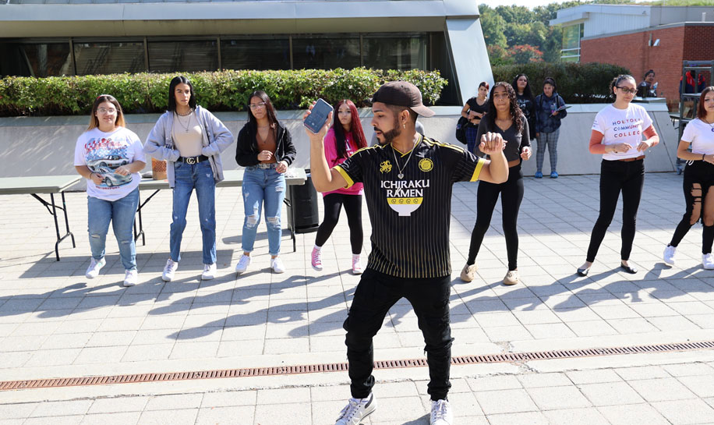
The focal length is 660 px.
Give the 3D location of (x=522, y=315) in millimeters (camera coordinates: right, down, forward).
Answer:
(1443, 895, 5678)

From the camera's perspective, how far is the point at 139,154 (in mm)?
6744

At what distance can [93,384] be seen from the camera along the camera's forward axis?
4.57m

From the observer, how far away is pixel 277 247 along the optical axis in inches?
279

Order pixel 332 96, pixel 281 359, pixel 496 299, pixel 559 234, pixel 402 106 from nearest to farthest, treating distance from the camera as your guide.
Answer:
pixel 402 106, pixel 281 359, pixel 496 299, pixel 559 234, pixel 332 96

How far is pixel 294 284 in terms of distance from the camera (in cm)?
671

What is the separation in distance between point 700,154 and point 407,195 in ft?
15.0

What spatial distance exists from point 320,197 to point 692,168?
6.11m

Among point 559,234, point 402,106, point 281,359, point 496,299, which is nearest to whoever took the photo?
point 402,106

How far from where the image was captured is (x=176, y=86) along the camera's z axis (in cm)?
653

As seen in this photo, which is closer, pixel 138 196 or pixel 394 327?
pixel 394 327

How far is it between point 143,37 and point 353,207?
10.6 m

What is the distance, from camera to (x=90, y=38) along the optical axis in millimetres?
15402

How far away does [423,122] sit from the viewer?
12.8m

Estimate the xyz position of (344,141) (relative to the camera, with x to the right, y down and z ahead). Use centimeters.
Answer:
(-13, -71, 664)

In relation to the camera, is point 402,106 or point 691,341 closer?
point 402,106

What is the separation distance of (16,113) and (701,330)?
12.4m

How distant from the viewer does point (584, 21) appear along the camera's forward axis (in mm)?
42717

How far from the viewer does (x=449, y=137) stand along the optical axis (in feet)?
42.9

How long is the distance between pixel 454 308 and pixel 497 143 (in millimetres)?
2710

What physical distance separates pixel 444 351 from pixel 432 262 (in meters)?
0.56

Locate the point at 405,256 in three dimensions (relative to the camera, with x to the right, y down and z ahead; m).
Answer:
(0.27, 0.24, 3.59)
